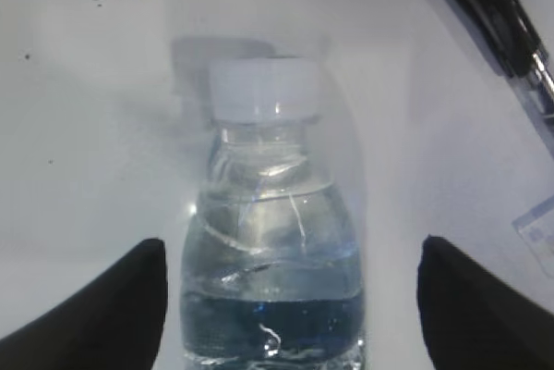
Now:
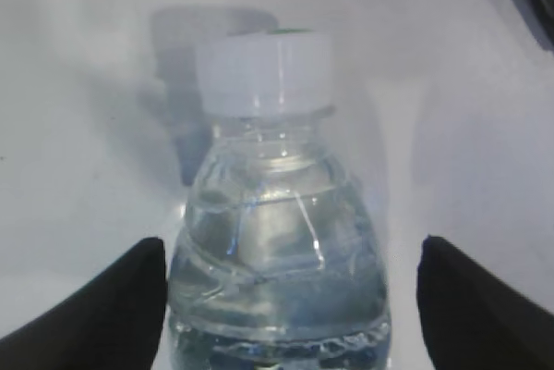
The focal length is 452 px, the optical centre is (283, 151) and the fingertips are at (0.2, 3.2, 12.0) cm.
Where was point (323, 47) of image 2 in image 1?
[312, 70]
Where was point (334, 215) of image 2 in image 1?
[321, 212]
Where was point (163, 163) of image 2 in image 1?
[179, 162]
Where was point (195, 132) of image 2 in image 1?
[206, 137]
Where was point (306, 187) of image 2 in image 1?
[297, 187]
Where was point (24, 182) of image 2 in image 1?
[63, 180]
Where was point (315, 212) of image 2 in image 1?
[305, 209]
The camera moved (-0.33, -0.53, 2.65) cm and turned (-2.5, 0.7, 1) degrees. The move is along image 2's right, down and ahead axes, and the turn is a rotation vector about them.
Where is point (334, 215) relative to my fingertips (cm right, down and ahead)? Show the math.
In image 1: (321, 212)
Lens distortion: small
Without the rotation = (321, 212) rotated by (2.5, -0.7, -1) degrees = (316, 191)
Parallax in y = 191 - 215 = -24 px
Pixels from centre = 191 - 151 = 40 px
Depth = (focal length · move down - pixels from centre · move ahead) / parallax = (452 · (-0.53) - 40 · 2.65) / (-24) = (-239.56 - 106) / (-24) = -345.56 / (-24) = 14.4 cm
Right of the camera = (x - centre x) · depth / focal length = (334 - 283) · 14.4 / 452 = 1.6 cm
Down from the camera = (y - centre y) · depth / focal length = (215 - 151) · 14.4 / 452 = 2.0 cm
From the fingertips = (right, down, depth) - fingertips = (1.6, 2.0, 14.4) - (0.2, 3.2, 12.0) = (1.4, -1.2, 2.4) cm
Between the fingers? no
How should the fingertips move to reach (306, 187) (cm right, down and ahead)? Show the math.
In image 1: (297, 187)
Lens distortion: small
Without the rotation = (297, 187) rotated by (2.5, -0.7, -1) degrees = (292, 167)
Parallax in y = 167 - 187 = -20 px
Pixels from centre = 167 - 151 = 16 px
Depth = (focal length · move down - pixels from centre · move ahead) / parallax = (452 · (-0.53) - 16 · 2.65) / (-20) = (-239.56 - 42.4) / (-20) = -281.96 / (-20) = 14.1 cm
Right of the camera = (x - centre x) · depth / focal length = (306 - 283) · 14.1 / 452 = 0.7 cm
Down from the camera = (y - centre y) · depth / focal length = (187 - 151) · 14.1 / 452 = 1.1 cm
From the fingertips = (right, down, depth) - fingertips = (0.7, 1.1, 14.1) - (0.2, 3.2, 12.0) = (0.5, -2.1, 2.1) cm
Between the fingers? no
